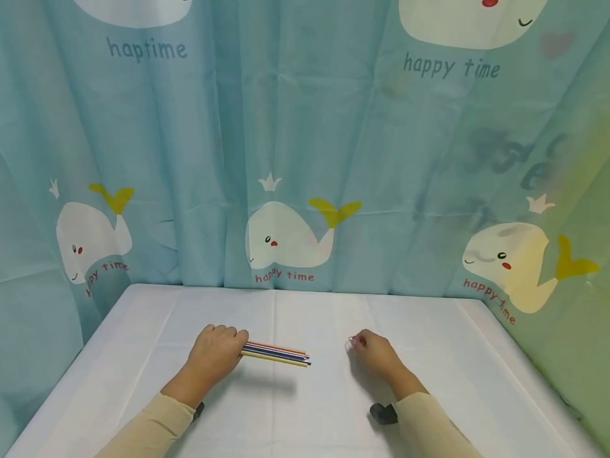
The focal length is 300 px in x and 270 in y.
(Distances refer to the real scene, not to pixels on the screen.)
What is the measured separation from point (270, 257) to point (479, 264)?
541mm

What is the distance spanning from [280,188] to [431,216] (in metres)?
0.36

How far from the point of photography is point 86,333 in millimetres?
638

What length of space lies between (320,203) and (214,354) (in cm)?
39.4

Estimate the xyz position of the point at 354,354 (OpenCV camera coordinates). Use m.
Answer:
(0.103, 0.293, 0.640)

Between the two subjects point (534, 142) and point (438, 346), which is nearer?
point (534, 142)

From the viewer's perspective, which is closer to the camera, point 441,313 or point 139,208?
point 139,208

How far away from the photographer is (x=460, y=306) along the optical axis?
0.83 metres

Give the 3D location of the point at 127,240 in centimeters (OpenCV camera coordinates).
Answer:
(-45.0, 3.3, 73.1)

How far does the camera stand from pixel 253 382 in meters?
0.59

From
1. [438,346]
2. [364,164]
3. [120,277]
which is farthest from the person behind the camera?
[120,277]

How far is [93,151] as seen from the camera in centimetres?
60.3

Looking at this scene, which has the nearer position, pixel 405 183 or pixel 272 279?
pixel 405 183

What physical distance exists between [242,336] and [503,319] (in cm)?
65.6

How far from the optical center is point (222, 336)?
0.51m

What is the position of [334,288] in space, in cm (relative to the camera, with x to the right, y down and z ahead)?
(8.1, 18.5, 84.4)

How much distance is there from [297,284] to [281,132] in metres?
0.46

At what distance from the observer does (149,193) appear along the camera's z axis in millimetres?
643

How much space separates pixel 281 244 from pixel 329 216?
0.16 m

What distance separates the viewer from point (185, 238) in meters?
0.71

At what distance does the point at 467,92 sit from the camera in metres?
0.56

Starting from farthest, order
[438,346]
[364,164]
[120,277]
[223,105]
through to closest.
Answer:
[120,277] → [438,346] → [364,164] → [223,105]

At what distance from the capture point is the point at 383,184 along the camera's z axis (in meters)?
0.65
